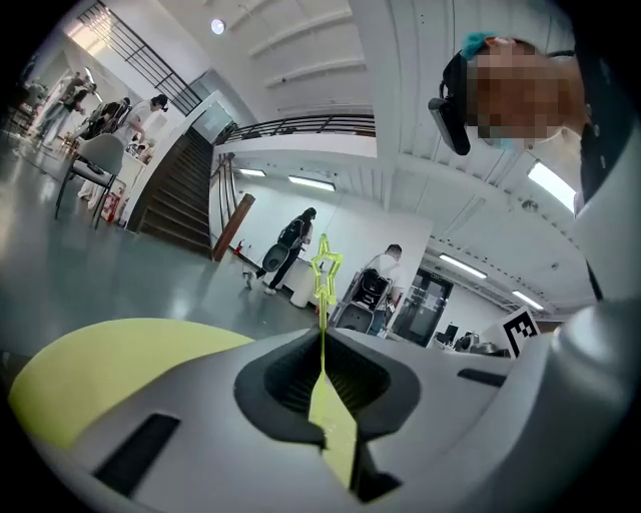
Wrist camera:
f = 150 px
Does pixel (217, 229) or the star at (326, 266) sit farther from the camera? pixel (217, 229)
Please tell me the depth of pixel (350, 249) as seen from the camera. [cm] roughly 282.7 centimeters
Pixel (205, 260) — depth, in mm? roughly 2017 millimeters
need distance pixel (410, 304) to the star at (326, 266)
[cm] roughly 357.4 centimeters
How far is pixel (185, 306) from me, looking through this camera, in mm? roughly 893 millimeters
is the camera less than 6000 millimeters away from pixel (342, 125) yes
